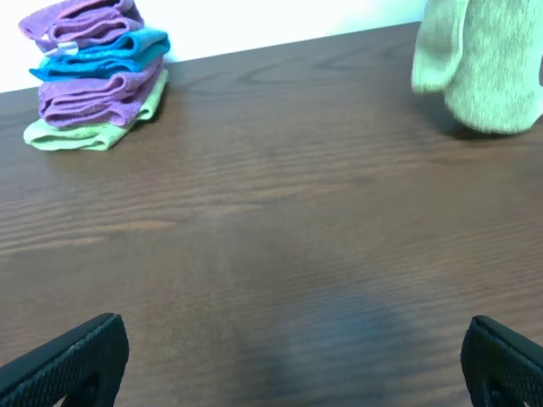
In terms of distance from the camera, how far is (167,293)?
27.3 cm

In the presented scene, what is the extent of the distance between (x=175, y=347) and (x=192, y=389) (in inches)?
1.23

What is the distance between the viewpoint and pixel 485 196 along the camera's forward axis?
0.303 metres

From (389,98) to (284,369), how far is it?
1.097 ft

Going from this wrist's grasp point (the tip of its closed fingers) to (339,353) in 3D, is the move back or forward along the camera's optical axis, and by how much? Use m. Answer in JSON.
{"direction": "forward", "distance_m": 0.130}

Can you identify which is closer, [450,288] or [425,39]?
[450,288]

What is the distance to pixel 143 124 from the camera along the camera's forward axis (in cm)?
45.0

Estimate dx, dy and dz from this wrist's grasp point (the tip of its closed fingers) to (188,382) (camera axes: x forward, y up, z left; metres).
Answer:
(0.130, -0.075, 0.055)

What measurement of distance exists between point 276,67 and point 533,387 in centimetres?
51.4

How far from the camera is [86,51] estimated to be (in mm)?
406

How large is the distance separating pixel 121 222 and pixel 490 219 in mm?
313

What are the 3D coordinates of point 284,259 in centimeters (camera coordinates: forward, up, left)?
(28.3, -4.3, -1.0)

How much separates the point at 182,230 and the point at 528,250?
0.894ft

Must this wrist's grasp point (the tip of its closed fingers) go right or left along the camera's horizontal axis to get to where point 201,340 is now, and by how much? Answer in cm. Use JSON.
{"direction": "left", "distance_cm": 5.0}

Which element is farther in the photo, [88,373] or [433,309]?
[433,309]

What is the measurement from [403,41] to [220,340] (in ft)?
1.672

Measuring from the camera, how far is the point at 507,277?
9.71 inches

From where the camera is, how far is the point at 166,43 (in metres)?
0.506

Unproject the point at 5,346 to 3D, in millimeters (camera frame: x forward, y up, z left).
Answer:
(259, -98, 182)

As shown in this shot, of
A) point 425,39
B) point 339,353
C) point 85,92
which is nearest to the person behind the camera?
point 339,353

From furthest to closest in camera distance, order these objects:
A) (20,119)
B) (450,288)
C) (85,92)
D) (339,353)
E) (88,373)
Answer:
(20,119) → (85,92) → (450,288) → (339,353) → (88,373)

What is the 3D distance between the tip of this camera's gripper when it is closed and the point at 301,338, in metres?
0.151

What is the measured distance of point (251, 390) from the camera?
217mm

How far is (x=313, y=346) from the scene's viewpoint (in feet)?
0.758

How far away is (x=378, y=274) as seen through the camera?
0.861ft

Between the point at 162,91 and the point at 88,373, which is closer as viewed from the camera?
the point at 88,373

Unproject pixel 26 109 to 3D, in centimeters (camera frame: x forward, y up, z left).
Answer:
(51.5, 12.9, 33.3)
